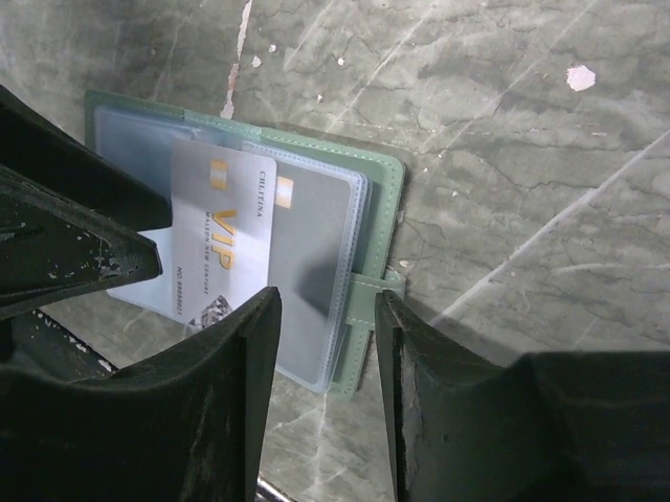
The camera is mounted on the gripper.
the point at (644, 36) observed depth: 0.109 meters
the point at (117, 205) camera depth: 0.173 meters
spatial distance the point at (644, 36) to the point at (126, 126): 0.189 meters
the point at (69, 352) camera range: 0.265 meters
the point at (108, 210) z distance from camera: 0.173 meters
